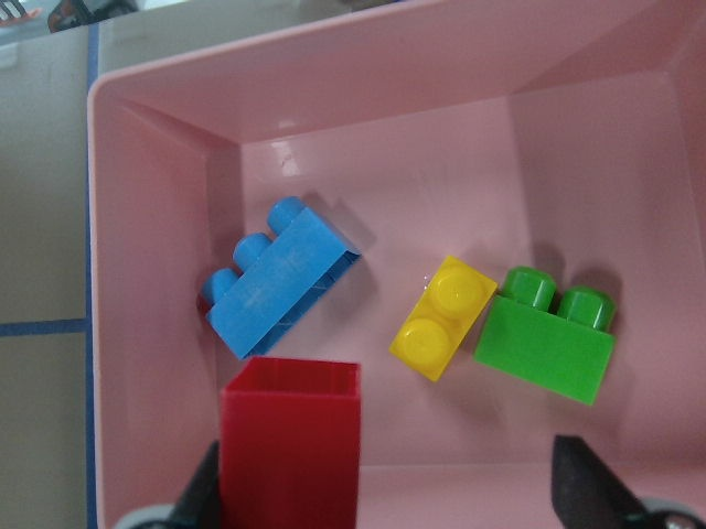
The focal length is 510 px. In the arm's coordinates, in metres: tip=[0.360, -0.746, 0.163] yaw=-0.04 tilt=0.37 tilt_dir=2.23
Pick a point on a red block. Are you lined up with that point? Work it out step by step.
Red block: pixel (288, 441)
Going straight down, the gripper lands at: (393, 450)
Error right in the image ≈ -0.014 m
Error up in the image ≈ 0.010 m
Image right, in the arm's axes = (cos(yaw), sin(yaw)) = (cos(-0.04), sin(-0.04)) = (0.999, -0.040)
Image up, in the arm's axes = (-sin(yaw), cos(yaw)) = (0.040, 0.999)
Move = error right × image right + error up × image up = -0.014 × (0.999, -0.040) + 0.010 × (0.040, 0.999) = (-0.014, 0.011) m
Target = tip + move = (0.360, -0.746) + (-0.014, 0.011) = (0.346, -0.735) m
Distance to move = √((-0.014)² + 0.011²) = 0.018 m
Lined up (within 0.02 m)? 0.018 < 0.02, so yes
